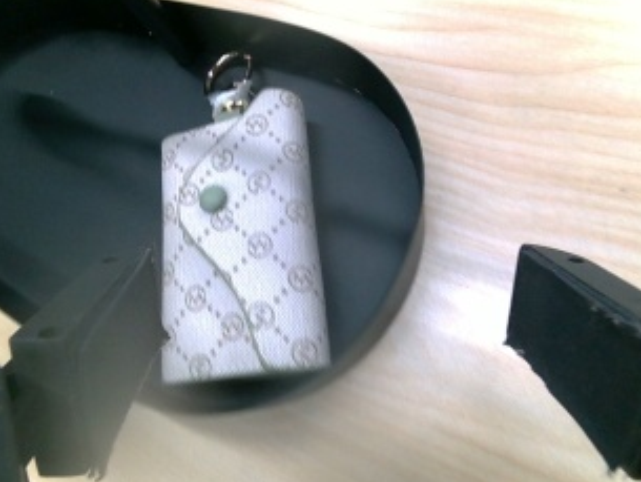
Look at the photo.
The estimated distance from the surface at [614, 150] to the surface at [488, 356] is 86 mm.
A string stretched from the surface at [566, 278] to the surface at [219, 179] would measure 124 mm.
The surface at [614, 150] has a depth from the camera of 166 mm.
The depth of the surface at [253, 367] exceeds that of the surface at [566, 278] by 64 mm.
The actual distance between the surface at [507, 158] and the surface at [604, 205] is close to 35 mm.
The z-distance from the camera to the surface at [488, 356] is 155 mm.
